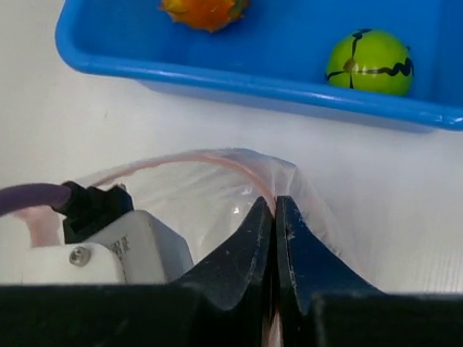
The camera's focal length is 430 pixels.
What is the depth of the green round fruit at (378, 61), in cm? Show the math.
Actual size ~ 7.5 cm
Edges: (332, 54), (413, 67)
Apparent size = sqrt((413 - 332)**2 + (67 - 54)**2) = 82 px
Depth = focal length * actual size / apparent size = 430 * 7.5 / 82 = 39.3 cm
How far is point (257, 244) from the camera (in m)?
0.099
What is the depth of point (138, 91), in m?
0.499
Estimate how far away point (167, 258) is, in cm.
12.8
